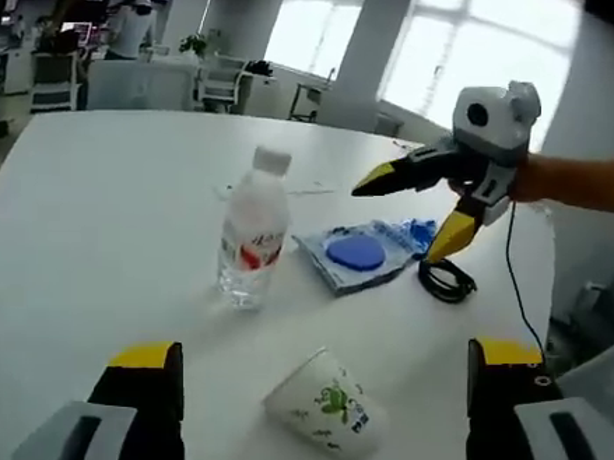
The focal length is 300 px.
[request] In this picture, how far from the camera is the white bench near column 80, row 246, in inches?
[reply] Roughly 11.3 inches.
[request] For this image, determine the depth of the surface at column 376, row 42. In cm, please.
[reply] Estimated at 266.4 centimetres.
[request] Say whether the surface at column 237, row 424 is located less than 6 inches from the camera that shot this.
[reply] no
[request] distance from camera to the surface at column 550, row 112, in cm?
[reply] It's about 163.2 centimetres away.
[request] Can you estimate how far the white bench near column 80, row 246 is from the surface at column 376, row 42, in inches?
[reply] ~130.1 inches
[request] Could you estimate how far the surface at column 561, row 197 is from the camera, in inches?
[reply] Close to 9.6 inches.
